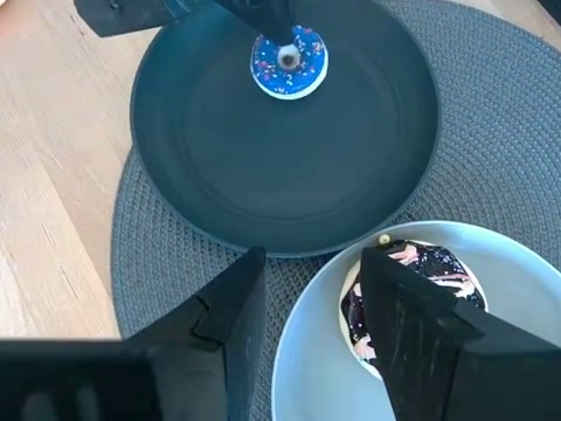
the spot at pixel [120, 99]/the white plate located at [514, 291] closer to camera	white plate located at [514, 291]
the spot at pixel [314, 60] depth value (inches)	10
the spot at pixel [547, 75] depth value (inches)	11
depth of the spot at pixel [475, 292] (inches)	8
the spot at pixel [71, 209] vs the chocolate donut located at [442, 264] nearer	chocolate donut located at [442, 264]
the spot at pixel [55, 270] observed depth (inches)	10
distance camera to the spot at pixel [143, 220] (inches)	10
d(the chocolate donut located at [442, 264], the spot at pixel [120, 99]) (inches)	10
